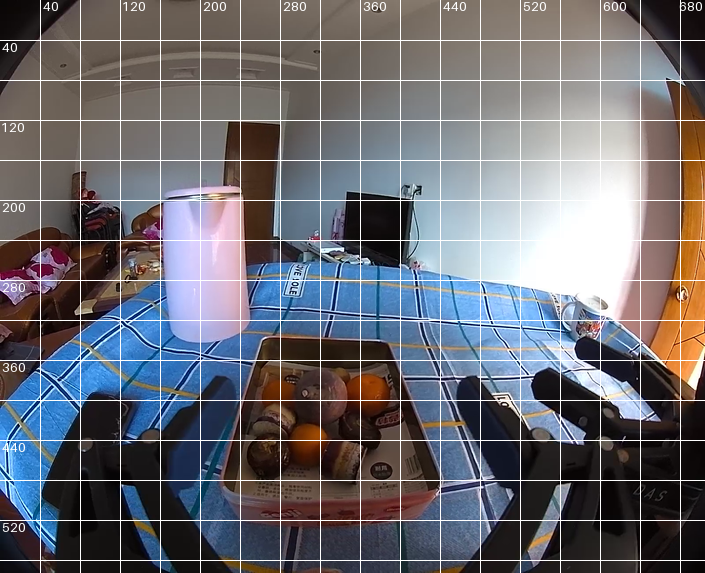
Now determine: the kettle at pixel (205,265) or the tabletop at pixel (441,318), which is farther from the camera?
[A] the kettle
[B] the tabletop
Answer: [B]
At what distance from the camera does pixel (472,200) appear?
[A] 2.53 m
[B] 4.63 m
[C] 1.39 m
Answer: [C]
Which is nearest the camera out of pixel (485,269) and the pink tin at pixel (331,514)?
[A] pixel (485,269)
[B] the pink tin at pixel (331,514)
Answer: [B]
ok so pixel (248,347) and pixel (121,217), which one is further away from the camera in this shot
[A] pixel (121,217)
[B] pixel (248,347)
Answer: [A]
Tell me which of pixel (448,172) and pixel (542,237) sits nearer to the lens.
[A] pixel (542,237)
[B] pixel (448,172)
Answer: [A]
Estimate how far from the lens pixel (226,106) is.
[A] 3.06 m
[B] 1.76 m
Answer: [A]
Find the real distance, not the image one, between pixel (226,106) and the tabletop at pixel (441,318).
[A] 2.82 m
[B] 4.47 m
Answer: [B]
